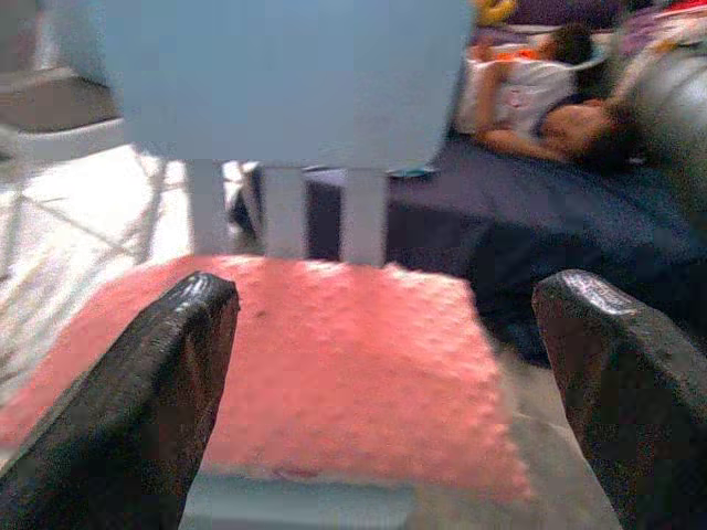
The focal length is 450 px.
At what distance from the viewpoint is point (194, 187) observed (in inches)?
19.87

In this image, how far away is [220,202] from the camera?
50.9cm

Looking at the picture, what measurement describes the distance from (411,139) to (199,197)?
24.4 cm

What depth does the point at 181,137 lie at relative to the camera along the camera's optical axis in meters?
0.472

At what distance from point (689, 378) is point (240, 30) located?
459 millimetres

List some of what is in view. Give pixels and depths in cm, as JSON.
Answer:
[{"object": "pillow", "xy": [322, 352], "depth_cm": 39.0}]

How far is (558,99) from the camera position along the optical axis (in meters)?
1.044

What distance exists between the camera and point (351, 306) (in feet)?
1.425

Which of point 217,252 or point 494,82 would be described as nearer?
point 217,252

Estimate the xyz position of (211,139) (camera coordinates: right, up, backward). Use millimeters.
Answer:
(-150, 127, -472)

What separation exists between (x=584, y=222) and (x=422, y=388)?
0.608m

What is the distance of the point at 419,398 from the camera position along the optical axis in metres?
0.371

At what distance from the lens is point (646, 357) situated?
0.219 ft

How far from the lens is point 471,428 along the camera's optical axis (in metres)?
0.364

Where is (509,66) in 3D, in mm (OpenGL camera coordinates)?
(364, 455, -1058)

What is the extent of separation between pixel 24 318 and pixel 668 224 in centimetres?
125.5

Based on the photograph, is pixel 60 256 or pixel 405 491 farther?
pixel 60 256

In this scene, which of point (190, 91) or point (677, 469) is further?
point (190, 91)
